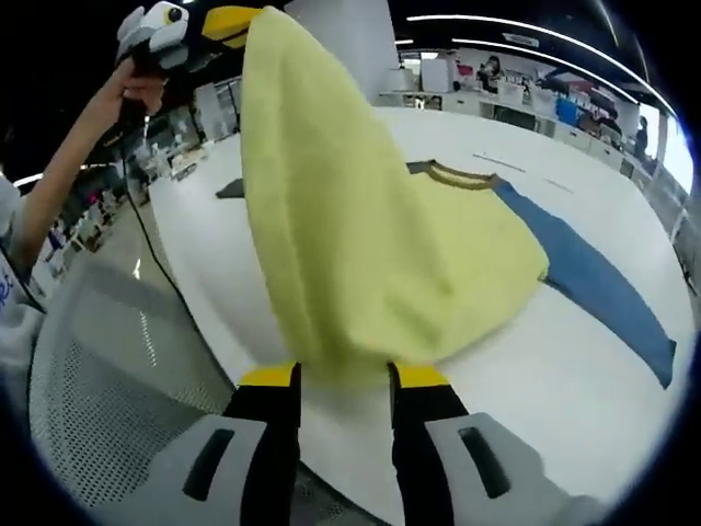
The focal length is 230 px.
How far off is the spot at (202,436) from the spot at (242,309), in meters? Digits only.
0.189
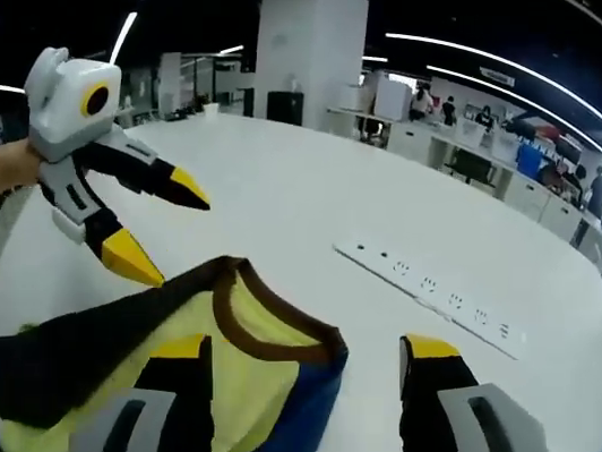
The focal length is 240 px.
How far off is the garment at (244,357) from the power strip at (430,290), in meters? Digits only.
0.224
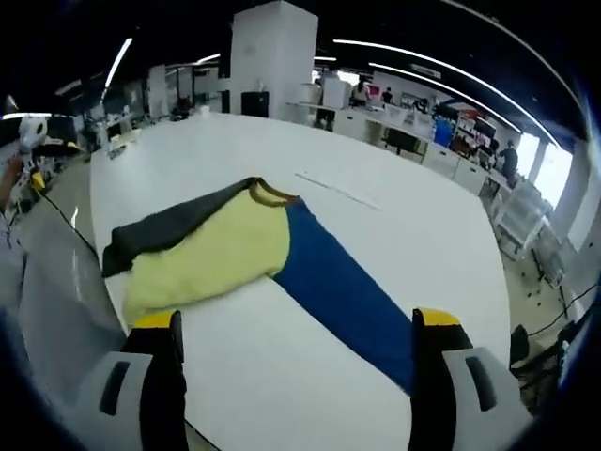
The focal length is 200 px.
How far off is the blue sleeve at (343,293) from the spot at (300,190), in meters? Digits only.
0.308
